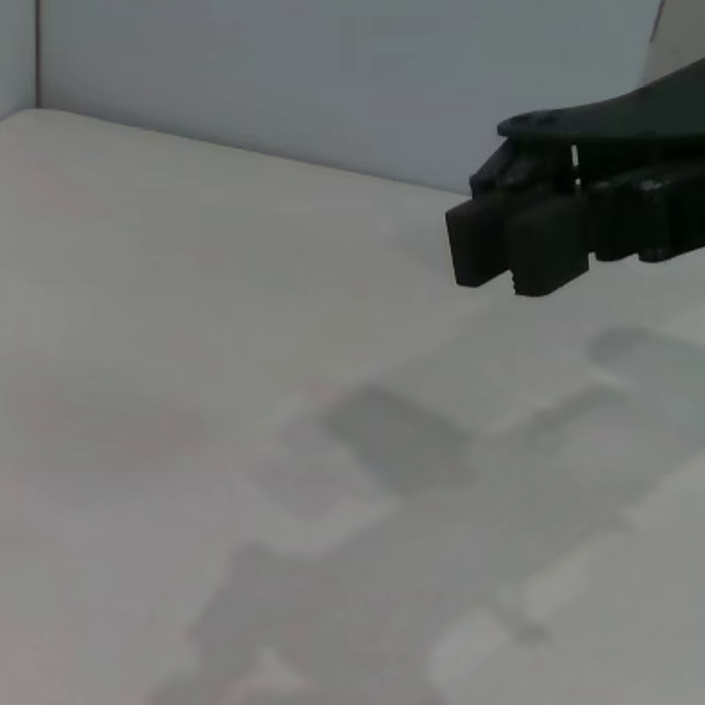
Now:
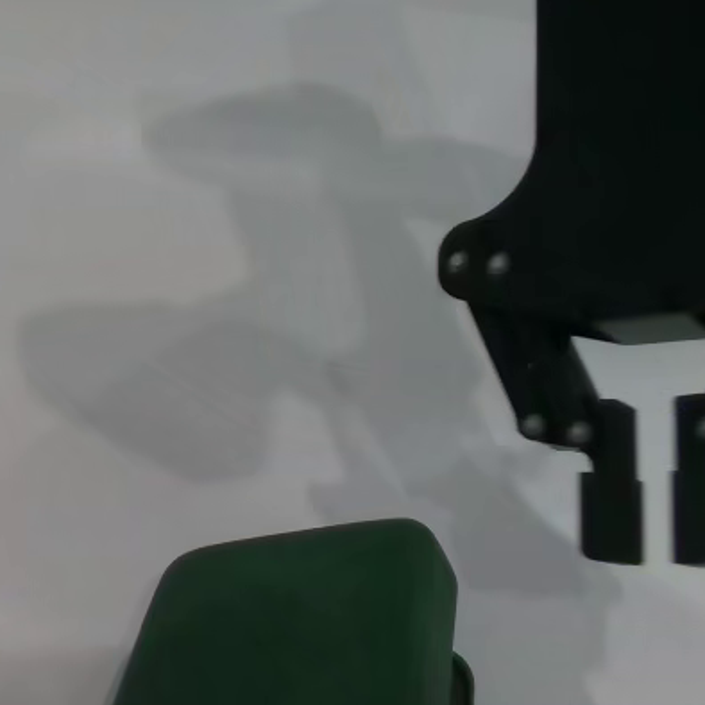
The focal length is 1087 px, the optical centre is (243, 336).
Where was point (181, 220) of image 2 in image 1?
[448, 509]
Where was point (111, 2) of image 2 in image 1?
[352, 277]
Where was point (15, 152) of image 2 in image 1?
[289, 421]
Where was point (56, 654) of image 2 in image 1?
out of view
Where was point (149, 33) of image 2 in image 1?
[390, 312]
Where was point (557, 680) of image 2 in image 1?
out of view
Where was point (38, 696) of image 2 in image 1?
out of view
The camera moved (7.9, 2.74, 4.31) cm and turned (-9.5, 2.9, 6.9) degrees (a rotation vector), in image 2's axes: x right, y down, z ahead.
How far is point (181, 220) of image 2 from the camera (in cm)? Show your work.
In image 1: (448, 509)
Lens distortion: small
Without the rotation = (448, 509) rotated by (9.5, -2.9, -6.9) degrees = (398, 305)
Shift in x = 398 - 181 = 217 px
Pixels from centre = 398 - 243 = 155 px
Depth = (focal length × move right - pixels from centre × move ahead) / shift = (1087 × 7.9 - 155 × 4.31) / 217 = (8587.3 - 668.05) / 217 = 7919.25 / 217 = 36.5 cm
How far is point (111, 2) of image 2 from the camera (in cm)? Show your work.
In image 1: (352, 277)
Lens distortion: small
Without the rotation = (352, 277) rotated by (9.5, -2.9, -6.9) degrees = (280, 84)
Shift in x = 280 - 111 = 169 px
Pixels from centre = 280 - 243 = 37 px
Depth = (focal length × move right - pixels from centre × move ahead) / shift = (1087 × 7.9 - 37 × 4.31) / 169 = (8587.3 - 159.47) / 169 = 8427.83 / 169 = 49.9 cm
